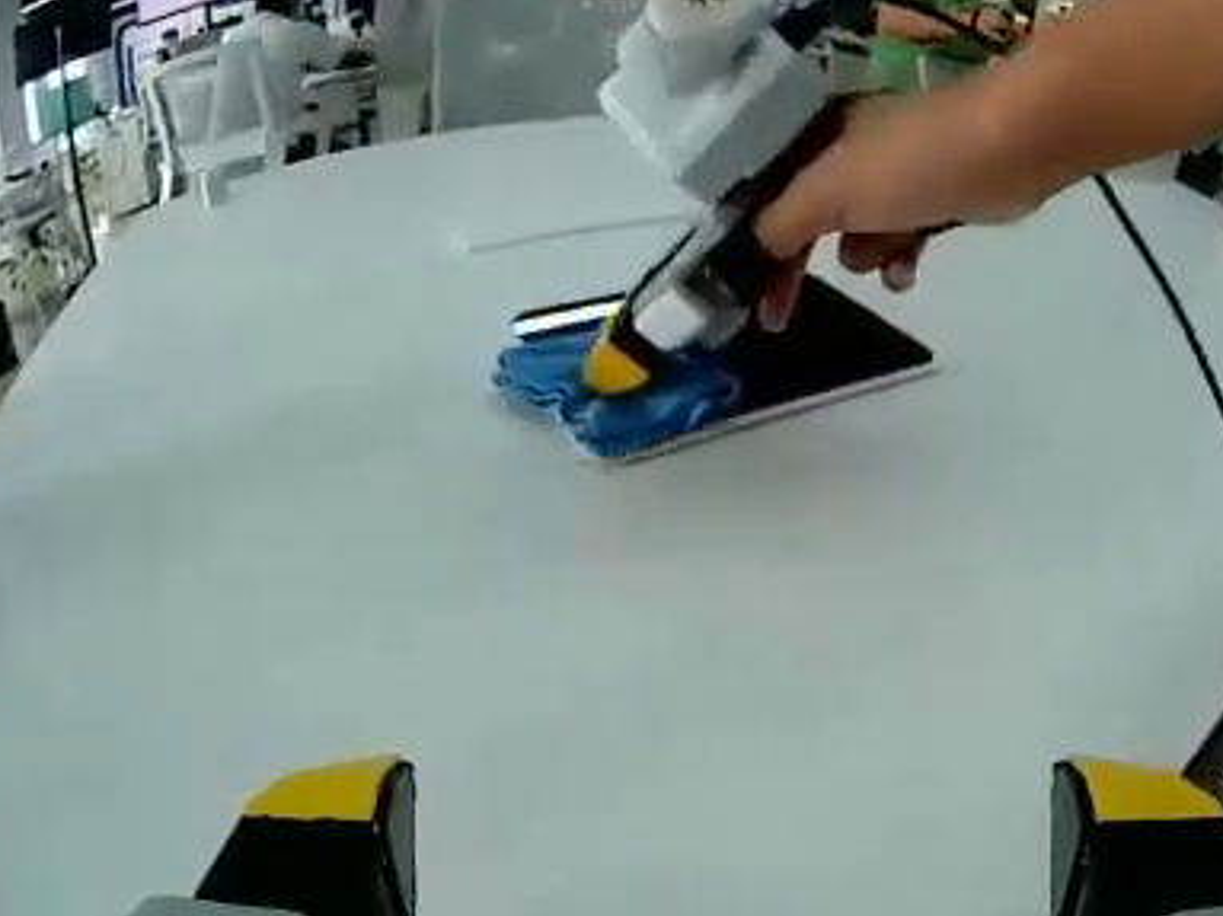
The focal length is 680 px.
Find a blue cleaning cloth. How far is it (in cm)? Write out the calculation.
Location: (694, 390)
Opposite edges: (495, 365), (712, 420)
Size in the image = √((712 - 495)² + (420 - 365)²) = 224 px
True size ≈ 11.9 cm
Depth = focal length × true size / size in the image = 680 × 11.9 / 224 = 36.1 cm
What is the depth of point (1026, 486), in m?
0.335
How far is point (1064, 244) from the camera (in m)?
0.719
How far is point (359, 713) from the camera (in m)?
0.207
